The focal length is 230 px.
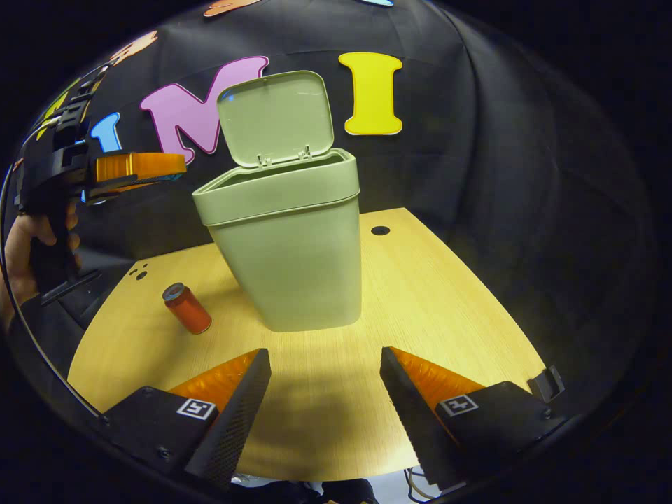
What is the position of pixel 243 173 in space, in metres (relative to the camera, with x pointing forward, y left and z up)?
(0.353, 0.161, 0.159)

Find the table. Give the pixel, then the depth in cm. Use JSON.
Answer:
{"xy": [433, 308], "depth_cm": 36.4}

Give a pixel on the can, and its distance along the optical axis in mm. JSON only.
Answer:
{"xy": [187, 309], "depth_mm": 331}

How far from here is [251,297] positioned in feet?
1.00

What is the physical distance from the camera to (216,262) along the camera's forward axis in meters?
0.61

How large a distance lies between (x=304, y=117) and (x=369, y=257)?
0.37 meters

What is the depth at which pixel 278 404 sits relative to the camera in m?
0.23

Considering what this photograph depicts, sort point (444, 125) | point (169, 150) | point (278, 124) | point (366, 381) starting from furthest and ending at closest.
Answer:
point (444, 125)
point (169, 150)
point (278, 124)
point (366, 381)

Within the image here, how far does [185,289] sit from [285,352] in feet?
0.72

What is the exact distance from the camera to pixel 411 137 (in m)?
0.53

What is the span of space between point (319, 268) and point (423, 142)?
1.804ft

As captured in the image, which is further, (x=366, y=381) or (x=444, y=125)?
(x=444, y=125)

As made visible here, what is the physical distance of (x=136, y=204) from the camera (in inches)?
19.22

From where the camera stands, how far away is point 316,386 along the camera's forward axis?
0.26 m

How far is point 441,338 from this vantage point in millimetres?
305

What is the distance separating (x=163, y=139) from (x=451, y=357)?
805 millimetres

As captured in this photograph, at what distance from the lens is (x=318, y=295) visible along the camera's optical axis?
0.995 ft

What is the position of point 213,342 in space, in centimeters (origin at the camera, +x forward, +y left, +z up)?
(34.5, 22.8, -19.2)

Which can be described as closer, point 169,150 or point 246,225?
point 246,225
